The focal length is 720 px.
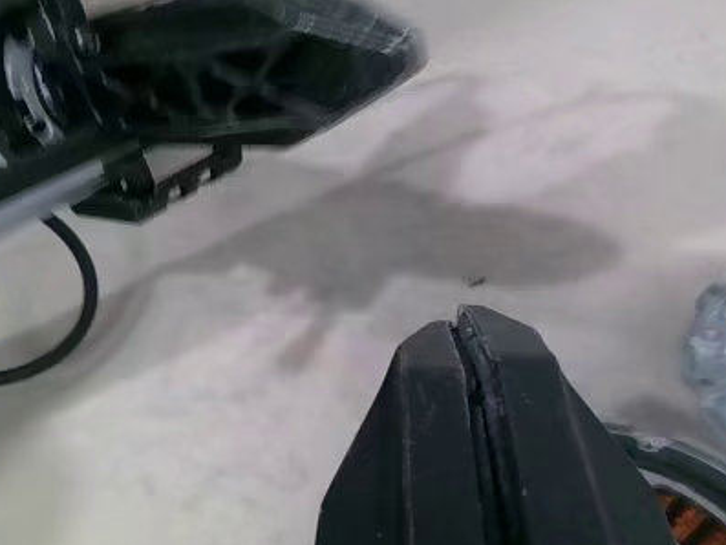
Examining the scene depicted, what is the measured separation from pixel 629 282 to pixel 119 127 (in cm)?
13.4

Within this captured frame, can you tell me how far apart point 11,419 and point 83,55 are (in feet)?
0.514

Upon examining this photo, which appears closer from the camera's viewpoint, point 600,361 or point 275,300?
point 600,361

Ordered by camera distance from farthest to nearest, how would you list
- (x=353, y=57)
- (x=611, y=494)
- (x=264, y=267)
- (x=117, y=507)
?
1. (x=264, y=267)
2. (x=117, y=507)
3. (x=353, y=57)
4. (x=611, y=494)

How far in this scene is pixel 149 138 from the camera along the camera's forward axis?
154mm

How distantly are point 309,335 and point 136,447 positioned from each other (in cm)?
6.3

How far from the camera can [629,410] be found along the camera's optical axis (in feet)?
0.523

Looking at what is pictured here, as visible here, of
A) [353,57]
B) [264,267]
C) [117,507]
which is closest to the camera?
[353,57]

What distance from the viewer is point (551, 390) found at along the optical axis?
0.074m

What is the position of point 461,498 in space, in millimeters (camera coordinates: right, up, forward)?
(9, -20, 62)

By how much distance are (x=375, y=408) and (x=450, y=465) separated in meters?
0.014

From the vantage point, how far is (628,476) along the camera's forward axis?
0.069 meters

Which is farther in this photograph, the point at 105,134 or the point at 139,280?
the point at 139,280

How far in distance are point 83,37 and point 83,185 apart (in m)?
0.030

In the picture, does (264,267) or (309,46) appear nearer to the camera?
(309,46)

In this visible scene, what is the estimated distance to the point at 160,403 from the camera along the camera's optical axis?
23.2cm

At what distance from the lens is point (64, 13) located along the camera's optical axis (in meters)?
0.153

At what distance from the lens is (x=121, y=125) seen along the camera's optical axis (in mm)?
155

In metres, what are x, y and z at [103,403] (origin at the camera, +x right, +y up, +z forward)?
(-0.087, -0.044, 0.242)

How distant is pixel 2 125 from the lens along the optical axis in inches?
6.46

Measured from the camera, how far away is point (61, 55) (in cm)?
15.1

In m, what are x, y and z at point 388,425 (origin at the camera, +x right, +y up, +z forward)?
(0.003, -0.015, 0.072)

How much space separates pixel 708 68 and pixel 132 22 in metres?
0.201
